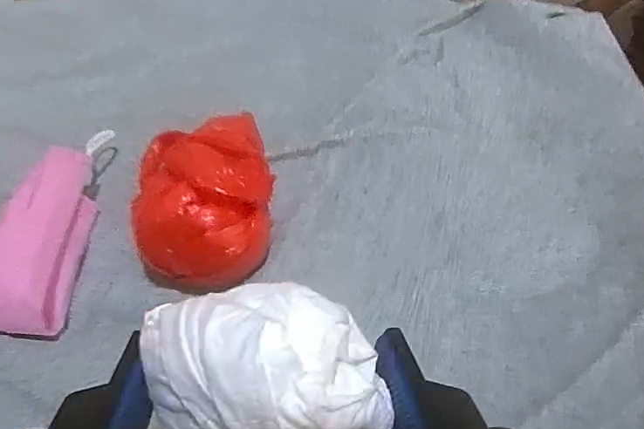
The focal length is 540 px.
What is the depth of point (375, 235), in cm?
20.7
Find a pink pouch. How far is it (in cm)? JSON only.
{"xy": [25, 272], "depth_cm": 19.6}
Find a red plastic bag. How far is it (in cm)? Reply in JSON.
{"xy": [200, 213], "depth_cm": 18.5}
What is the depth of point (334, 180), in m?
0.233
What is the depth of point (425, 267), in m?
0.192
